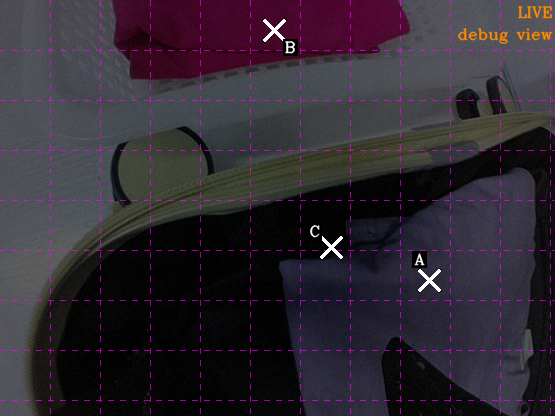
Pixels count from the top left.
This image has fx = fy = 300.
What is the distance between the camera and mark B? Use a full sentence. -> The distance from the camera to mark B is 18.4 centimetres.
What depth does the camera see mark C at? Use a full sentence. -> In camera coordinates, mark C has a depth of 18.1 centimetres.
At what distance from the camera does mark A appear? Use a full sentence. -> Mark A has a depth from the camera of 16.0 centimetres.
